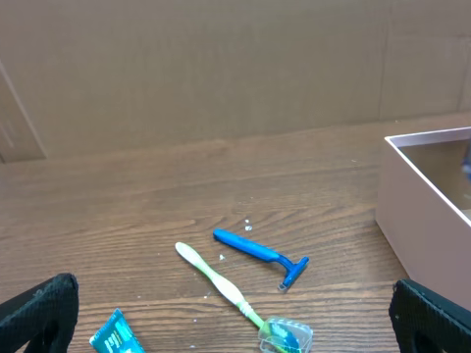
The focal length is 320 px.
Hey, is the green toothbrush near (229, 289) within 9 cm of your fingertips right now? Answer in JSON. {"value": false}
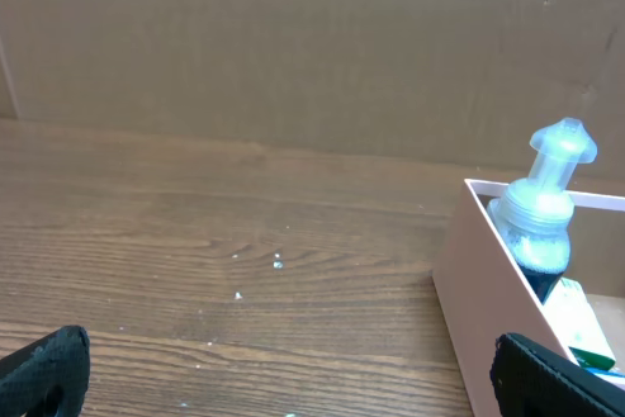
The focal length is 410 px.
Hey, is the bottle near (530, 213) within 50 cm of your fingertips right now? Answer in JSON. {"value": true}
